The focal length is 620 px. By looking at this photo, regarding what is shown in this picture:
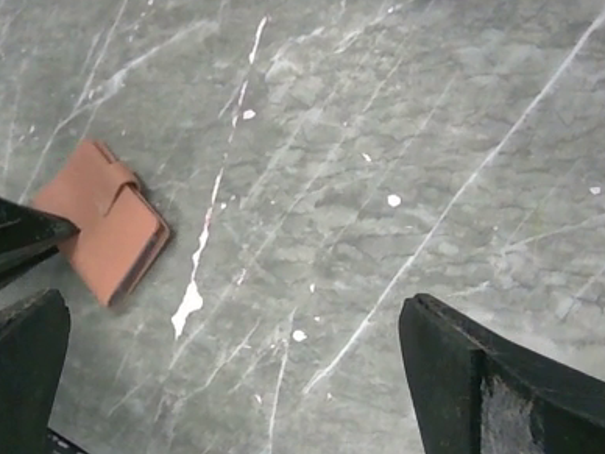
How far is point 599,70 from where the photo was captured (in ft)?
1.00

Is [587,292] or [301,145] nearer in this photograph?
[587,292]

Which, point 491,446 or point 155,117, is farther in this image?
point 155,117

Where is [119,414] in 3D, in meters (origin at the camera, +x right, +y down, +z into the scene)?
(-0.126, 0.128, 0.410)

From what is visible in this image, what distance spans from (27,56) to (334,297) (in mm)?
337

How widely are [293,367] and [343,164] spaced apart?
12.1 centimetres

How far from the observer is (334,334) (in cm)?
34.8

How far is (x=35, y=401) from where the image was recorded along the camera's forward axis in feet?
0.41

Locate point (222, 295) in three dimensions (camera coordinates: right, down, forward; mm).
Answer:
(-51, 43, 384)

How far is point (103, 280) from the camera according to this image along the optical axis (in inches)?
16.14

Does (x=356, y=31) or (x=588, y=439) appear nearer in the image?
(x=588, y=439)

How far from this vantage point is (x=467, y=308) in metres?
0.32

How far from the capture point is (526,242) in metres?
0.31

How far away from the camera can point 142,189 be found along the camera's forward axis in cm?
42.1

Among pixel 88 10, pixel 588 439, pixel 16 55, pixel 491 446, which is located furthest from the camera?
pixel 16 55

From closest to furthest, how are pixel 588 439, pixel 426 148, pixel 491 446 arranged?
1. pixel 588 439
2. pixel 491 446
3. pixel 426 148

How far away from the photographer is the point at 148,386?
0.40 meters

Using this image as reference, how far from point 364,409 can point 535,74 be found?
0.642 feet

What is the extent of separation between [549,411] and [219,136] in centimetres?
34.3

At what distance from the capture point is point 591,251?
0.30 m

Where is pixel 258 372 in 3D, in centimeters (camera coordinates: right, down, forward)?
(-2.7, 8.7, 36.7)

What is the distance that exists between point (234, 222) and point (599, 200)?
0.664ft

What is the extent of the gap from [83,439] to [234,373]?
0.452 feet
